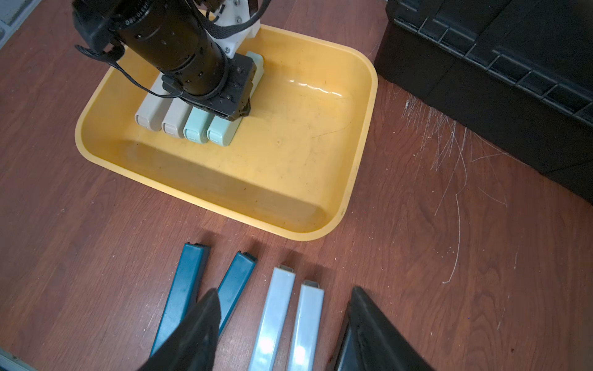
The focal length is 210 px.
Relative to where the hand is now, is the shallow yellow plastic tub at pixel (362,134) left or right?
right
Is the gripper going to be short of the shallow yellow plastic tub at pixel (362,134) even after moving 10 centimetres in the direction it points? True or false?
true
Should the arm shift up or down, in the image from its camera, to be aimed at the shallow yellow plastic tub at pixel (362,134)?
up
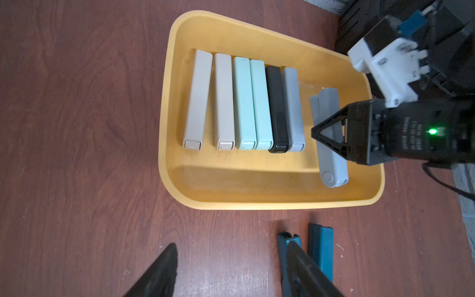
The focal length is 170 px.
Relative to where the hand is now, is the storage box at pixel (256,204) left or right?
right
Is the gripper going to be short of the storage box at pixel (256,204) even after moving 20 centimetres in the direction it points? True or false?
false
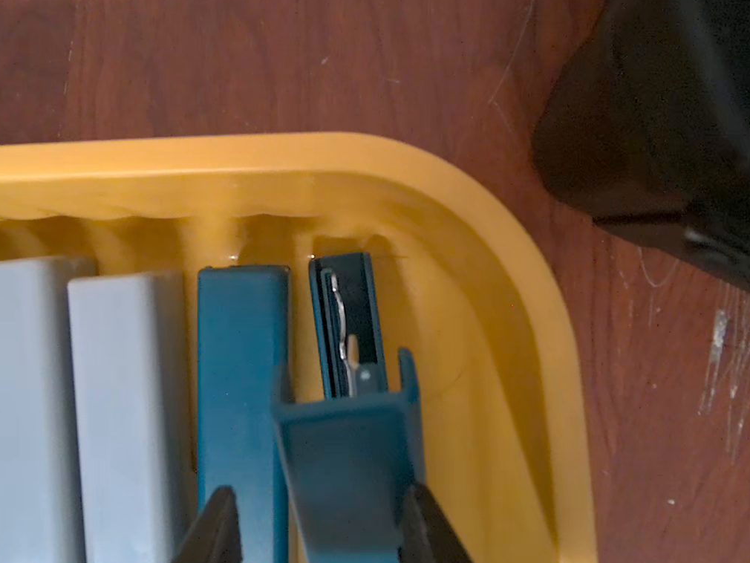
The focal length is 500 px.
Relative to where the hand is now, is the yellow storage box at pixel (99,166) left or right?
left
Is the gripper going to be short of the yellow storage box at pixel (99,166) even after moving 2 centimetres in the direction it points? True or false?
true
